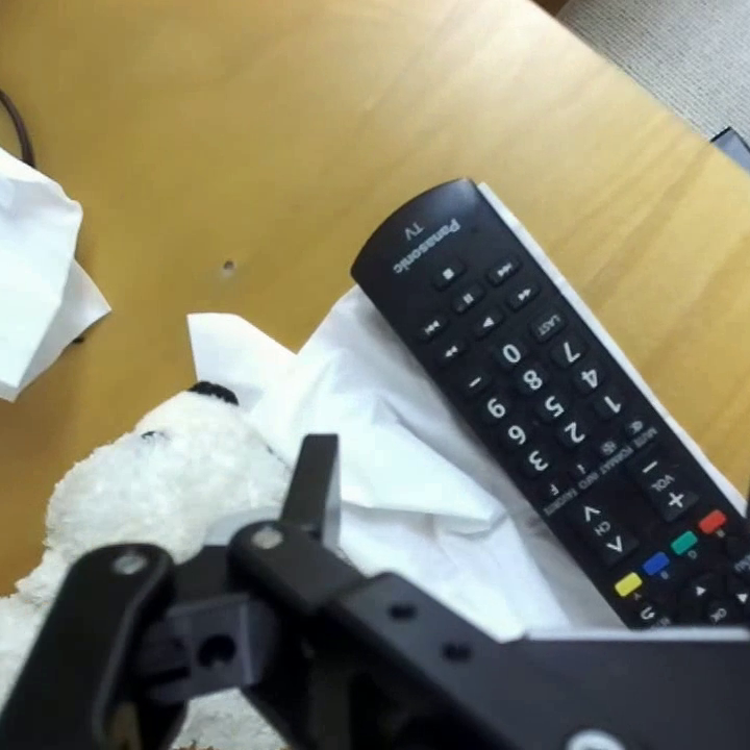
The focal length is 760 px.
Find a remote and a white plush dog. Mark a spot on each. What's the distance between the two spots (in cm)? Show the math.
Remote: at (616, 477), depth: about 23.8 cm
White plush dog: at (190, 470), depth: about 21.0 cm
Difference across the image: about 12.5 cm
Depth difference = 23.8 - 21.0 = 2.8 cm
Total distance = sqrt(difference across the image^2 + depth difference^2) = sqrt(12.5^2 + 2.8^2) = 12.8 cm
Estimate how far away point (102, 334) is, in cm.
27.9
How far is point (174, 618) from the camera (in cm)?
10.7
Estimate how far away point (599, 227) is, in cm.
26.3
